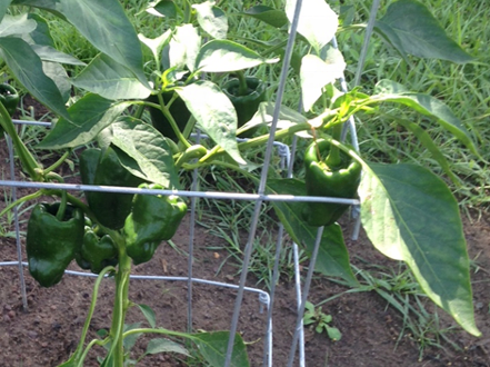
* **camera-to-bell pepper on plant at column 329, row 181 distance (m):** 1.35
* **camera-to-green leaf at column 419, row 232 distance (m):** 1.30
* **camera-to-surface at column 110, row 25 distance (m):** 1.25
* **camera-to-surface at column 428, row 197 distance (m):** 1.32
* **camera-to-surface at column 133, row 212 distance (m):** 1.44
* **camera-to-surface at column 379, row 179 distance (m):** 1.33
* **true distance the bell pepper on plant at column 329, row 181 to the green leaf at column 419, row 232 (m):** 0.10
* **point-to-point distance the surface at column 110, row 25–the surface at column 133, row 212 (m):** 0.26
